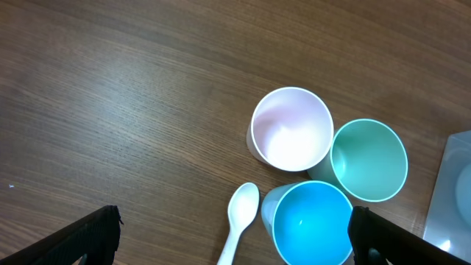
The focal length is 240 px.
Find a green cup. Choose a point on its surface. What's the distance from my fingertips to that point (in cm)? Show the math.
Where the fingertips would meet: at (233, 217), depth ≈ 9.5 cm
Green cup: at (363, 166), depth ≈ 26.4 cm
Ahead = object depth - fingertip depth = 26.4 - 9.5 = 16.9 cm
Right of the fingertips ≈ 14.3 cm
Down from the fingertips ≈ 0.4 cm
Distance = sqrt(ahead^2 + right^2 + down^2) = sqrt(16.9^2 + 14.3^2 + 0.4^2) = 22.1 cm
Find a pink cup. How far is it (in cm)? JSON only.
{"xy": [290, 132], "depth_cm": 28.9}
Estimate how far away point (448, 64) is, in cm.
34.4
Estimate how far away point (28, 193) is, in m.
0.252
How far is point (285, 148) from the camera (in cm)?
29.1
